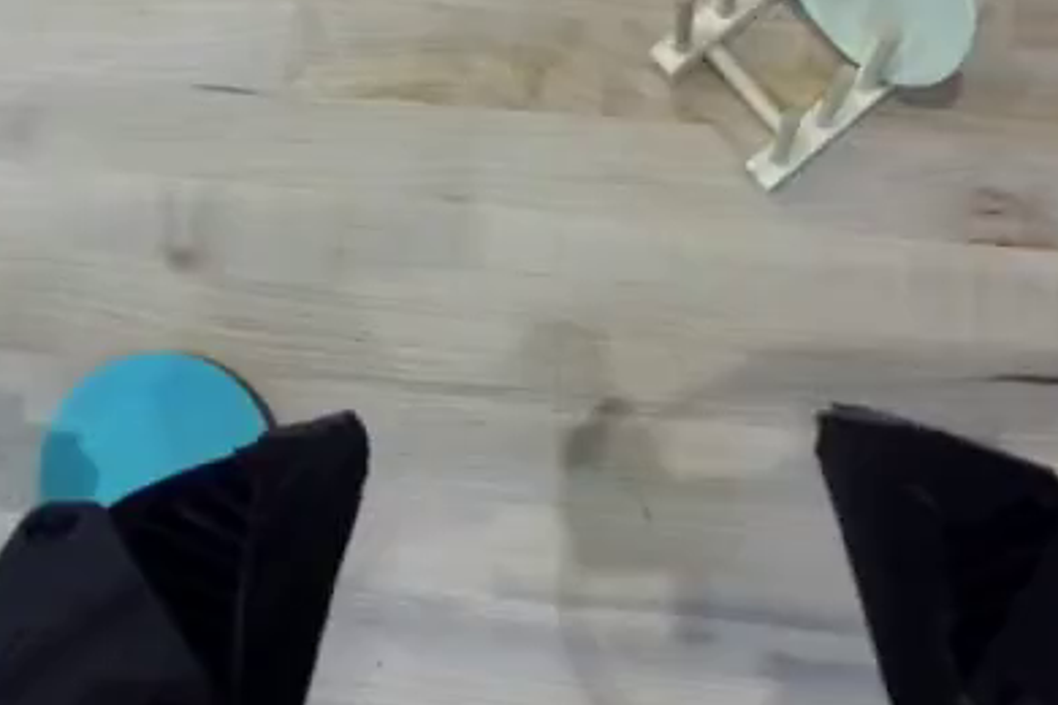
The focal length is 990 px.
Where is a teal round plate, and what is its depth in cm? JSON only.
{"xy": [158, 413], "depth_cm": 46.7}
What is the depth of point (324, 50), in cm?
47.6
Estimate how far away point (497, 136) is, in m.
0.47
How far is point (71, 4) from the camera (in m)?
0.49
